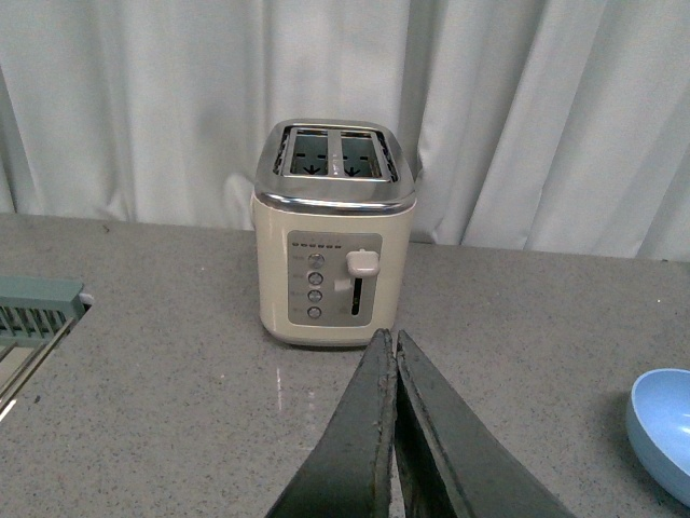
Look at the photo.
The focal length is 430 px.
Operator: In the real world, how wide is the toaster? Use millimetres. Roughly is fine.
Robot: 141 mm
Operator: Tell me the distance between the camera and the toaster. Use millimetres. Roughly is fine.
Robot: 369 mm
Operator: If you stretched a string from the blue bowl at column 658, row 418 straight to the toaster at column 334, row 199, how long would it be? Use millimetres. Roughly is fine.
Robot: 368 mm
